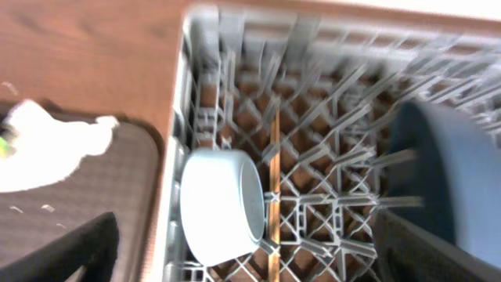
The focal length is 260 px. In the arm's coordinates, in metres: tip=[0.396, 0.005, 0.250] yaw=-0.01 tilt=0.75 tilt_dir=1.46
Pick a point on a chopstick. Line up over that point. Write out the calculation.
Chopstick: at (273, 188)
Where the gripper would land: (234, 226)
Gap right in the image ≈ 0.052 m
Gap up in the image ≈ 0.045 m
Image right, in the arm's axes = (cos(yaw), sin(yaw)) = (cos(-0.01), sin(-0.01)) = (1.000, -0.010)
Image up, in the arm's axes = (-sin(yaw), cos(yaw)) = (0.010, 1.000)
Move = gap right · image right + gap up · image up = 0.052 · (1.000, -0.010) + 0.045 · (0.010, 1.000) = (0.052, 0.044) m
New position = tip + move = (0.396, 0.005) + (0.052, 0.044) = (0.448, 0.049) m
Distance to move = √(0.052² + 0.044²) = 0.068 m
Already lined up (within 0.02 m)? 0.068 ≥ 0.02, so no
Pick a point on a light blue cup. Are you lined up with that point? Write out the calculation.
Light blue cup: at (219, 207)
Where the gripper would land: (234, 226)
Gap right in the image ≈ -0.014 m
Gap up in the image ≈ 0.015 m
Image right, in the arm's axes = (cos(yaw), sin(yaw)) = (cos(-0.01), sin(-0.01)) = (1.000, -0.010)
Image up, in the arm's axes = (-sin(yaw), cos(yaw)) = (0.010, 1.000)
Move = gap right · image right + gap up · image up = -0.014 · (1.000, -0.010) + 0.015 · (0.010, 1.000) = (-0.014, 0.015) m
New position = tip + move = (0.396, 0.005) + (-0.014, 0.015) = (0.382, 0.020) m
Distance to move = √((-0.014)² + 0.015²) = 0.021 m
Lined up (within 0.02 m)? 0.021 ≥ 0.02, so no
